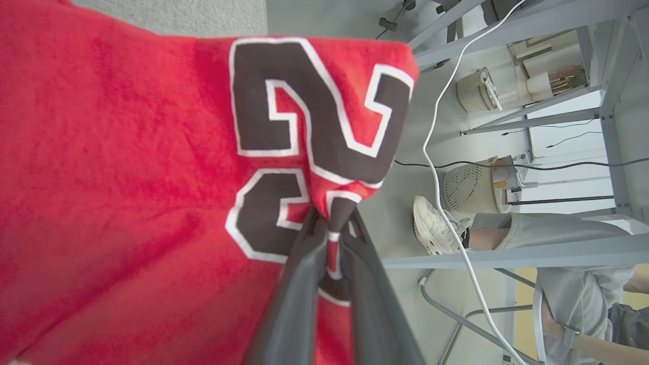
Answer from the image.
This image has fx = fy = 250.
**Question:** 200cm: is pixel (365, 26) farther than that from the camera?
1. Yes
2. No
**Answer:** 2. No

